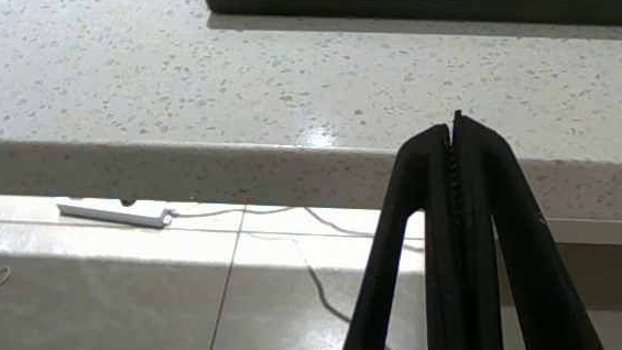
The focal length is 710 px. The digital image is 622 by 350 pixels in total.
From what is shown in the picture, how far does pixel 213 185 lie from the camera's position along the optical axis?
0.320 m

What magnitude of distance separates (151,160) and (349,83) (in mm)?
94

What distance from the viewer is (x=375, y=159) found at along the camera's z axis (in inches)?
11.72

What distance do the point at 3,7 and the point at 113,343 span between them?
3.383 feet

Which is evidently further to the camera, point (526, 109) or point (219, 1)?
point (219, 1)

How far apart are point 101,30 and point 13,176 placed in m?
0.085

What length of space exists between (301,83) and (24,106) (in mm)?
124

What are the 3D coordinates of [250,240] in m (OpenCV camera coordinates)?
(-0.115, 0.128, 1.429)

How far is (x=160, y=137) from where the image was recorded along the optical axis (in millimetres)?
314

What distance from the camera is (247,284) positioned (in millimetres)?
1376

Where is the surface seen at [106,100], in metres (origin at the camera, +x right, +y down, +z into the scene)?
(-0.091, -0.034, 0.334)

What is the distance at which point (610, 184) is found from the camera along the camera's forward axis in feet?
0.956

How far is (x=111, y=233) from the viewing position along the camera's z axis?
4.766 feet

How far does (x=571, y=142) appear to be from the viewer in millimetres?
293

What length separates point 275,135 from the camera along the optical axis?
308 millimetres

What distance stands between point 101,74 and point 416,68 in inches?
5.82

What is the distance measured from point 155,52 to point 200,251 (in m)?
1.091

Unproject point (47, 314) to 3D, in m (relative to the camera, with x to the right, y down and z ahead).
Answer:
(-0.480, 0.256, 1.376)

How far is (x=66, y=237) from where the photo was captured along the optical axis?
146.9 cm

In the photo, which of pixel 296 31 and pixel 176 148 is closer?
pixel 176 148

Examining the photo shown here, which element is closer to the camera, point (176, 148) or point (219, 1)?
point (176, 148)
